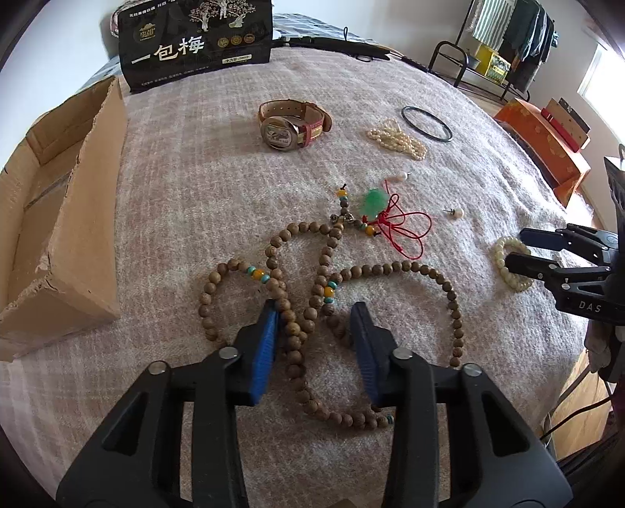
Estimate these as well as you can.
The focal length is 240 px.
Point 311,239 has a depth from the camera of 14 cm.
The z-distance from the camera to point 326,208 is 15 cm.
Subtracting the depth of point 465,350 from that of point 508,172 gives 11 cm.
